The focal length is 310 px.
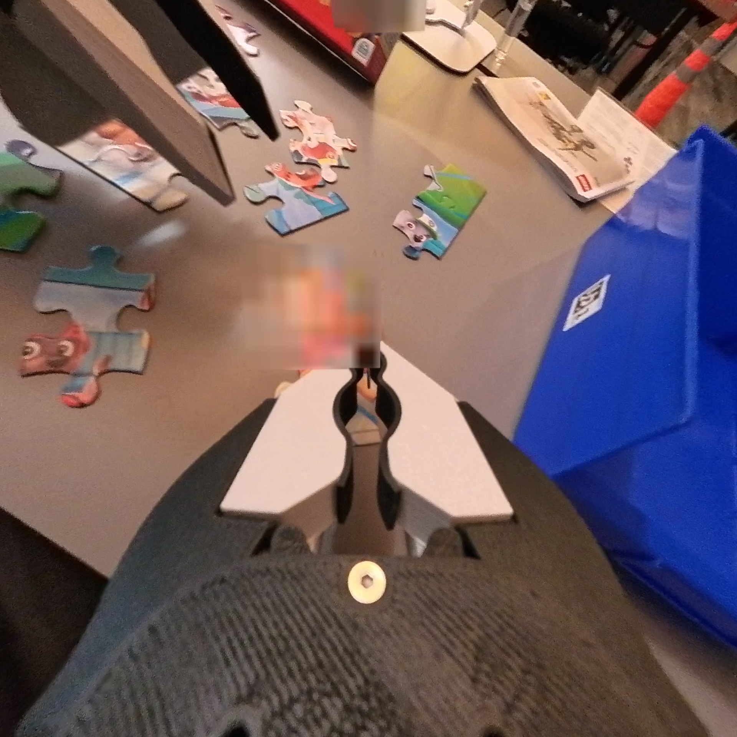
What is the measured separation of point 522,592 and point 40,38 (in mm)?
175

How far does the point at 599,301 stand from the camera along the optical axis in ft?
0.677

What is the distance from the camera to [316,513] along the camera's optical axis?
6.8cm

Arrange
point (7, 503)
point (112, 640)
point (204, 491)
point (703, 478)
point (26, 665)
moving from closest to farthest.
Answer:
point (112, 640) < point (204, 491) < point (7, 503) < point (26, 665) < point (703, 478)

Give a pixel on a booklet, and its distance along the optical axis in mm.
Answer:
[558,131], 374 mm

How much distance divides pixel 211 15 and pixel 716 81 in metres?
7.153

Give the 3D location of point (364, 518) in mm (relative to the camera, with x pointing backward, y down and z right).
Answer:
(-154, 75, -2)

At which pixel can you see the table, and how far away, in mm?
(491, 307), 238 mm

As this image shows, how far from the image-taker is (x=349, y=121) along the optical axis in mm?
269

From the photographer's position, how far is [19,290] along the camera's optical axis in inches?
5.72

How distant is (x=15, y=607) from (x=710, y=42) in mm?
3073

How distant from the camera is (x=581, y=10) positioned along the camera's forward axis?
4.876 feet

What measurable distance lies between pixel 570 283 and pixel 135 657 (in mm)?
336

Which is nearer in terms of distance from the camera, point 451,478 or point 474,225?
point 451,478

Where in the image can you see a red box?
(339, 35)

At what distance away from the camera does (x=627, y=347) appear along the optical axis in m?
0.146

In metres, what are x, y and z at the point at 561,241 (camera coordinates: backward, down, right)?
(-0.301, -0.124, 0.188)

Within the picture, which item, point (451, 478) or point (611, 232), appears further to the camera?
point (611, 232)

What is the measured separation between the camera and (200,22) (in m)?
0.133

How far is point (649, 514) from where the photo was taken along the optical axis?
208 millimetres
